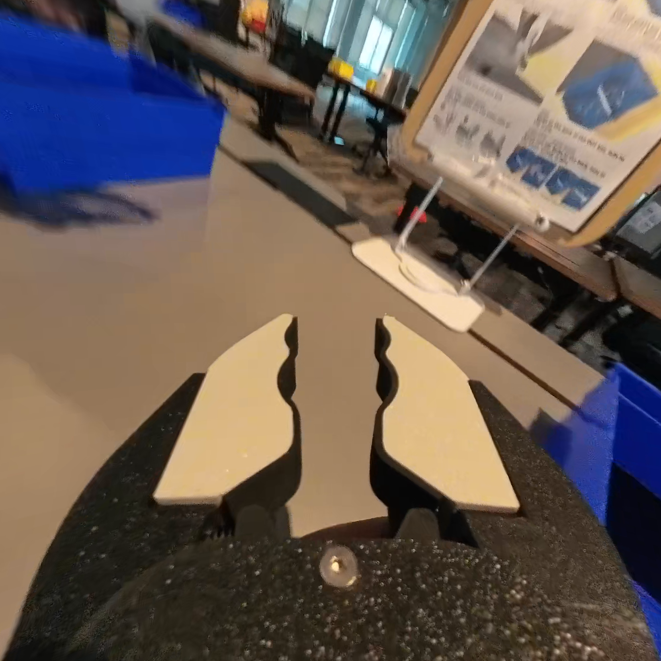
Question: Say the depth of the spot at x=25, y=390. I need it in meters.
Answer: 0.215 meters

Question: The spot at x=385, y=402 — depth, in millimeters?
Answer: 87 millimeters

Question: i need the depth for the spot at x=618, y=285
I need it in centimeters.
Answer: 151.2 centimeters

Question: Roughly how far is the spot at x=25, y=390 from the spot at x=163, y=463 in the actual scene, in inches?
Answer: 8.8 inches

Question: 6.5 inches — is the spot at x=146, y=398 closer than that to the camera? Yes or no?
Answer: no

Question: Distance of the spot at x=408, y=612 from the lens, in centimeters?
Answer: 4.3 centimeters

